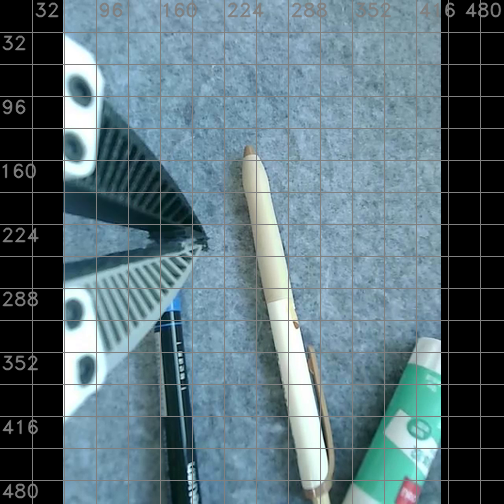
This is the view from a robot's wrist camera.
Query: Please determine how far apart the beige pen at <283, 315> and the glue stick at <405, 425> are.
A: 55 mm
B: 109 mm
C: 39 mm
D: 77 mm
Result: A
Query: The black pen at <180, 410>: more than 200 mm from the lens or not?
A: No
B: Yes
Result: A
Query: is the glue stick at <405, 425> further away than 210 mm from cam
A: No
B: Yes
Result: A
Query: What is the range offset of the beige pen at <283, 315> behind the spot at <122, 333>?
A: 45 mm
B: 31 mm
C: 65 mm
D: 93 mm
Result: A
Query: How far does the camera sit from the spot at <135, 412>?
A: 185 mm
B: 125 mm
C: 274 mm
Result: B
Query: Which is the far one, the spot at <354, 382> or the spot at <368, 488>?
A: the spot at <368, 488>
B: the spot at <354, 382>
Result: B
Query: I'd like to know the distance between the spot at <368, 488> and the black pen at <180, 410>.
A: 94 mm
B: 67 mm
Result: B
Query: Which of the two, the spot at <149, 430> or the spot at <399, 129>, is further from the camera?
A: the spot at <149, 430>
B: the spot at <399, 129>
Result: B
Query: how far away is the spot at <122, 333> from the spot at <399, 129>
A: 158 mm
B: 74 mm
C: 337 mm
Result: A
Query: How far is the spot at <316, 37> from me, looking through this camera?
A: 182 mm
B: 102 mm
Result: A
